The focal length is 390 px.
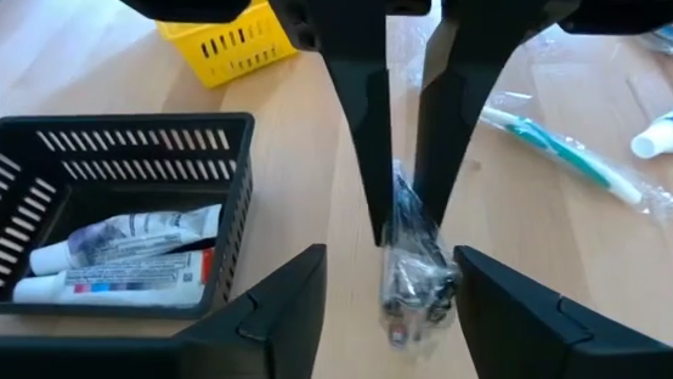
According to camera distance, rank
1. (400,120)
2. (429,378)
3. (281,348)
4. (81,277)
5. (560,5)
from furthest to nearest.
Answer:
(400,120) > (81,277) > (429,378) > (560,5) > (281,348)

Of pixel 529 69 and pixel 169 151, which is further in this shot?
pixel 529 69

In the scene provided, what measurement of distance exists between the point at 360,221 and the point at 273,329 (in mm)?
173

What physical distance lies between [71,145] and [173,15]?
15.0cm

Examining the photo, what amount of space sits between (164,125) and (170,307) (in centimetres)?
11.0

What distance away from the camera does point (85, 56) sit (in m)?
0.357

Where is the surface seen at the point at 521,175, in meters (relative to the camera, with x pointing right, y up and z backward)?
(0.115, 0.009, -0.240)

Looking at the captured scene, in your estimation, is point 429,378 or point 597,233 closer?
point 429,378

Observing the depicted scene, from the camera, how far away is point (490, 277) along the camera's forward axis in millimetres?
81

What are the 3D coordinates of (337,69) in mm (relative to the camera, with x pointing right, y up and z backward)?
(0, 32, -106)

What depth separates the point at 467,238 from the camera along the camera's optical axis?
220mm

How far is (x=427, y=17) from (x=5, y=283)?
0.354 m

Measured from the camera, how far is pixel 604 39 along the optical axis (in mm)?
305

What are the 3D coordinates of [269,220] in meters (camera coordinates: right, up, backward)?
(-0.041, -0.019, -0.241)

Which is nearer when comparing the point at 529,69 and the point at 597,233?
the point at 597,233

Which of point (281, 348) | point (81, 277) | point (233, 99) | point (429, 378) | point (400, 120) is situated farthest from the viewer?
point (233, 99)

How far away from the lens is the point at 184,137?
0.230m

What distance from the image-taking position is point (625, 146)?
0.244 m

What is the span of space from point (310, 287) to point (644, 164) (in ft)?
0.825

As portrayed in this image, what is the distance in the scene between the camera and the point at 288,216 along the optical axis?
0.240 meters

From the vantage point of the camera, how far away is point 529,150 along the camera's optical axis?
251mm

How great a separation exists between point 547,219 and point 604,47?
0.175 meters

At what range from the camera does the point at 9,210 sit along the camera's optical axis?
233 mm
